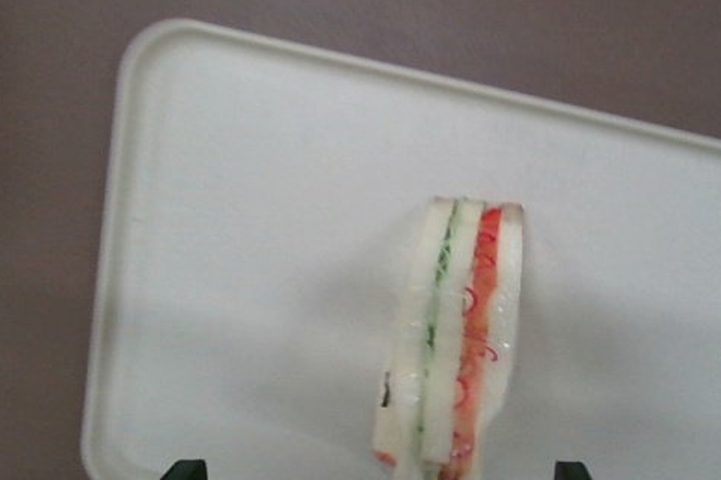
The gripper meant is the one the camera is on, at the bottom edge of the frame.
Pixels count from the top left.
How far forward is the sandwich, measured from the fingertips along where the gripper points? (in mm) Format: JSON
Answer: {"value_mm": 77}
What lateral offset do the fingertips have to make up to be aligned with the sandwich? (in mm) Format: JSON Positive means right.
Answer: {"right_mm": 20}
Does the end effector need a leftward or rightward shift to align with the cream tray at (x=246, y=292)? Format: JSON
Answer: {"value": "left"}
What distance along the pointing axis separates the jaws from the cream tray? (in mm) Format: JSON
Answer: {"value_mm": 160}
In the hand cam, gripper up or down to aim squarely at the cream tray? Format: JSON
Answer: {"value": "up"}
